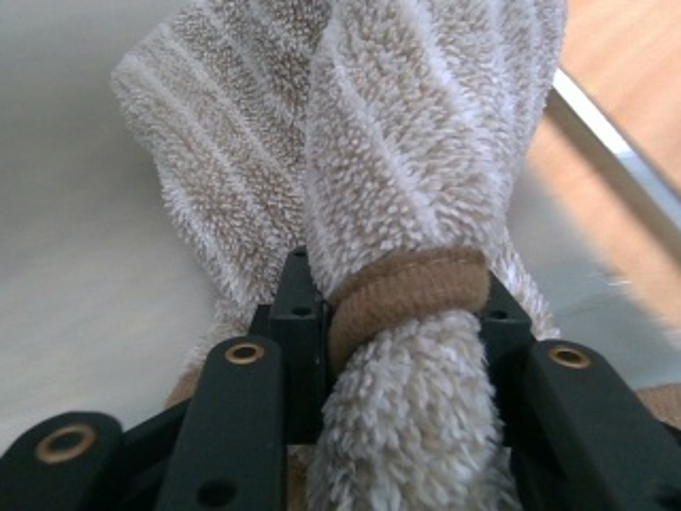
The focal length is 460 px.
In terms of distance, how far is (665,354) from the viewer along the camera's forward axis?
118mm

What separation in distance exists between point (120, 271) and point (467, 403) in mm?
102

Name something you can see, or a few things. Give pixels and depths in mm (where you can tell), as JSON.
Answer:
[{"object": "brown band", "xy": [407, 294]}, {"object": "rolled beige towel", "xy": [418, 160], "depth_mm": 85}]

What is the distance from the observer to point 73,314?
121mm

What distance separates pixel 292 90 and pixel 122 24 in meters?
0.113

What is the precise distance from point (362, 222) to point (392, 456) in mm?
40

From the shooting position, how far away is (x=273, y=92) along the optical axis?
0.130 meters

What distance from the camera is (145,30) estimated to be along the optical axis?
0.188m

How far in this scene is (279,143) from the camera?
124 millimetres

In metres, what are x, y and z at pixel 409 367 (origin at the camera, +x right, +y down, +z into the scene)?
(0.010, 0.017, 0.070)

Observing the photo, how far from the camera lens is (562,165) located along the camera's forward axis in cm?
15.2

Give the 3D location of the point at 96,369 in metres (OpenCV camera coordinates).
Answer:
(-0.060, 0.028, 0.113)

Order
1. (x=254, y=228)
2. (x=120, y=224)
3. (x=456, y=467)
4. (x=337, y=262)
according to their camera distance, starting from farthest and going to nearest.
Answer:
(x=120, y=224) → (x=254, y=228) → (x=337, y=262) → (x=456, y=467)

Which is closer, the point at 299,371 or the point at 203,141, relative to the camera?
the point at 299,371

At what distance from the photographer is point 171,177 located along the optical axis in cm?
12.6

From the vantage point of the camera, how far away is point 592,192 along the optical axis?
14.6 centimetres

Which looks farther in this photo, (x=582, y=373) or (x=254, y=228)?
(x=254, y=228)

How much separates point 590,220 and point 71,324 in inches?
5.91
